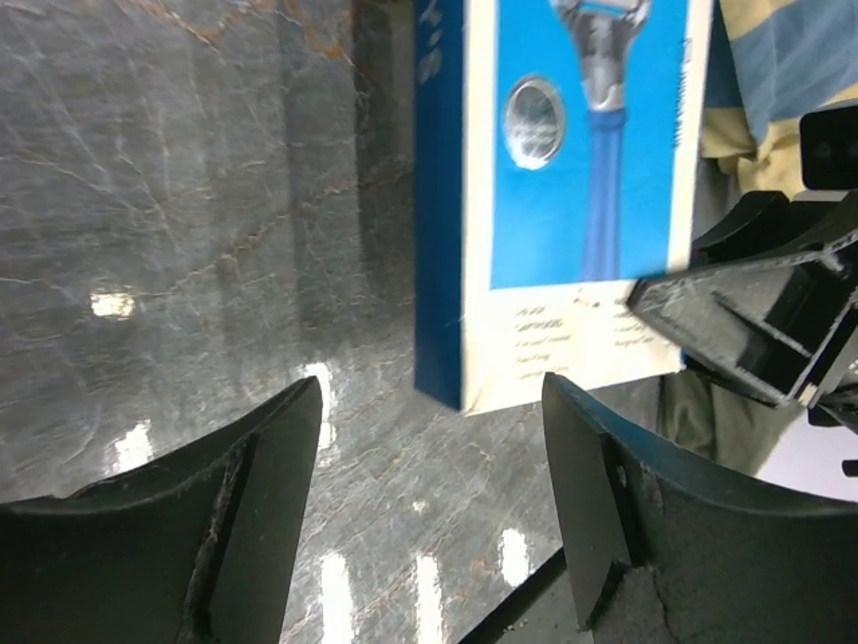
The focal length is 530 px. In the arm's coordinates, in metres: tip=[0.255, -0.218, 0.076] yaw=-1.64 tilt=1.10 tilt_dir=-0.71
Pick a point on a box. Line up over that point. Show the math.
Box: at (558, 117)
Where the gripper would land: (290, 365)
Error right in the image ≈ 0.048 m
Error up in the image ≈ 0.084 m
Image right, in the arm's axes = (cos(yaw), sin(yaw)) = (cos(-1.64), sin(-1.64)) = (-0.069, -0.998)
Image up, in the arm's axes = (-sin(yaw), cos(yaw)) = (0.998, -0.069)
Move = error right × image right + error up × image up = 0.048 × (-0.069, -0.998) + 0.084 × (0.998, -0.069) = (0.081, -0.054) m
Target = tip + move = (0.255, -0.218) + (0.081, -0.054) = (0.336, -0.272) m
Distance to move = √(0.081² + (-0.054)²) = 0.097 m
Lined up before the move (within 0.02 m)? 0.097 ≥ 0.02, so no
